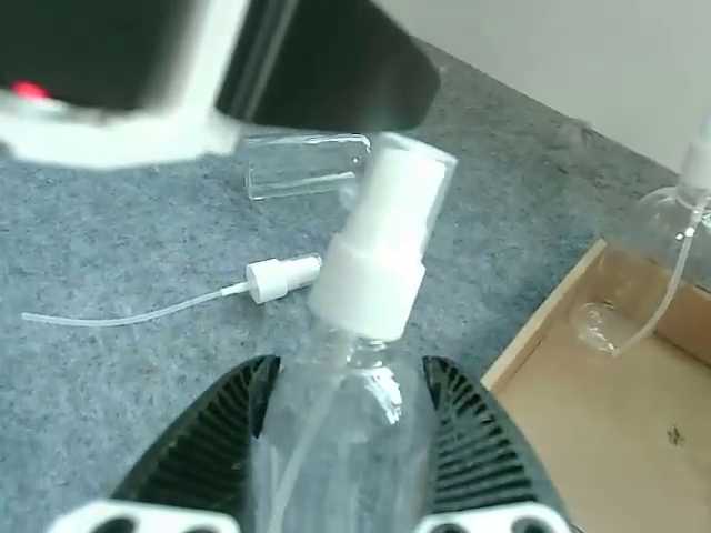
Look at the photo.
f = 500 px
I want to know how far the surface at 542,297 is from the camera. Around 0.302 metres.
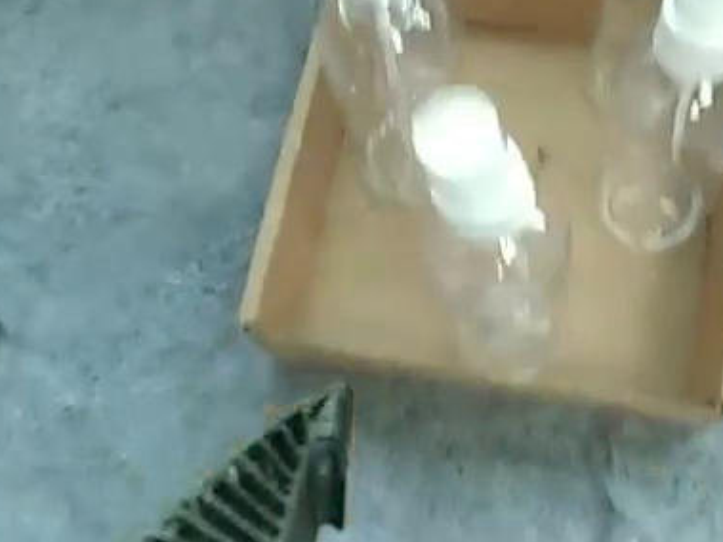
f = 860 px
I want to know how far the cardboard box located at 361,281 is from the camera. Around 0.311 metres.
